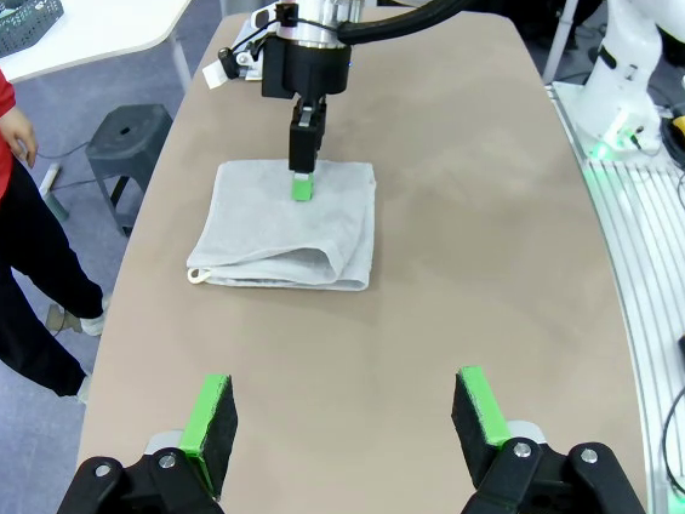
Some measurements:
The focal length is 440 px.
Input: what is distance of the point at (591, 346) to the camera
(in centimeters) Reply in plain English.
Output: Seen from the camera, the point at (591, 346) lies at a depth of 41.7 centimeters.
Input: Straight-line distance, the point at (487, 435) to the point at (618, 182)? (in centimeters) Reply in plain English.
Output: The direct distance between the point at (487, 435) and the point at (618, 182) works out to 80.9 centimeters.
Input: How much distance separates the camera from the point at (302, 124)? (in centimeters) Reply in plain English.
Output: The distance between the camera and the point at (302, 124) comes out to 42.4 centimeters.
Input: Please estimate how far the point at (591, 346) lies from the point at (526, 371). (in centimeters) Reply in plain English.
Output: The point at (526, 371) lies at a distance from the point at (591, 346) of about 8.5 centimeters.
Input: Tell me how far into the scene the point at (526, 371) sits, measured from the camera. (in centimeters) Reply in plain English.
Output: Relative to the camera, the point at (526, 371) sits at a depth of 40.9 centimeters.
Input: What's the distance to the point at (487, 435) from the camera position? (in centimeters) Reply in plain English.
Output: The depth at the point at (487, 435) is 10.3 centimeters.
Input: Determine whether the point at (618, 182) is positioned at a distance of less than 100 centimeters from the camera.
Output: yes
